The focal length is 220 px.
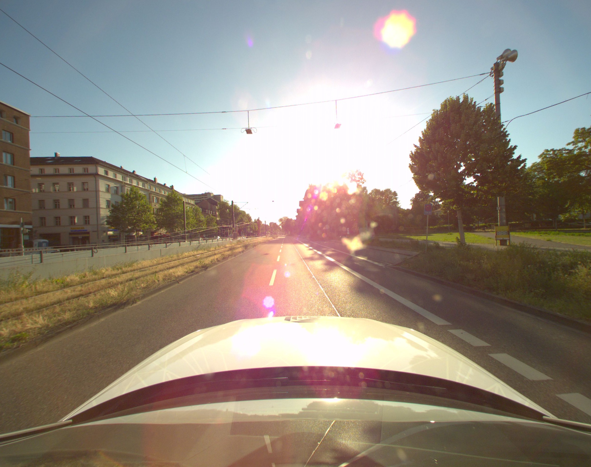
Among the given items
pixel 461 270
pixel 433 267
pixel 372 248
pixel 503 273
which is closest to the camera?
pixel 503 273

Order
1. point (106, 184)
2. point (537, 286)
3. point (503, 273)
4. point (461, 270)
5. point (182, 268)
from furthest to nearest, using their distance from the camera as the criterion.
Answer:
point (106, 184) → point (182, 268) → point (461, 270) → point (503, 273) → point (537, 286)

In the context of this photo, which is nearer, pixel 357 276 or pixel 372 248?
pixel 357 276

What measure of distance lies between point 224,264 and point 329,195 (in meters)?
51.2

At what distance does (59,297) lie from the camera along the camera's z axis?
543 cm

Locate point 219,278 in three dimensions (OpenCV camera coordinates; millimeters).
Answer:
(-2762, 1577, 7578)

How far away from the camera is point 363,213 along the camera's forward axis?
25782 mm

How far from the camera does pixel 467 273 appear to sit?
685cm

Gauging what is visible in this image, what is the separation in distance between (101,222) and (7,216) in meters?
15.3

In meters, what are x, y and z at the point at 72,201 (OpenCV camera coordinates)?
(-46.02, -6.21, 44.77)

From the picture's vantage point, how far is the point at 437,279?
6795 mm

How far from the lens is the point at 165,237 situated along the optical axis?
7045 cm

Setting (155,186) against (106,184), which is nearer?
(106,184)

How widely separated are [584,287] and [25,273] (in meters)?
14.3

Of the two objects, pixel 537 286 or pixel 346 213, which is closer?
pixel 537 286

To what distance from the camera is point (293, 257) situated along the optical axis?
13.6 metres

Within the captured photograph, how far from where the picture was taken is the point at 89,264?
30.4 ft

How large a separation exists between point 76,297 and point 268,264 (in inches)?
259

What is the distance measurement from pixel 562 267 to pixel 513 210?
4963 cm

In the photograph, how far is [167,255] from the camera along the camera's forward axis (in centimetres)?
1429

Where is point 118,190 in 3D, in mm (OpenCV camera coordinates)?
(-41186, -9431, 50213)

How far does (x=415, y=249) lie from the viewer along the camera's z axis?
14.5 meters

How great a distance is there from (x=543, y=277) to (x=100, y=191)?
6242 centimetres
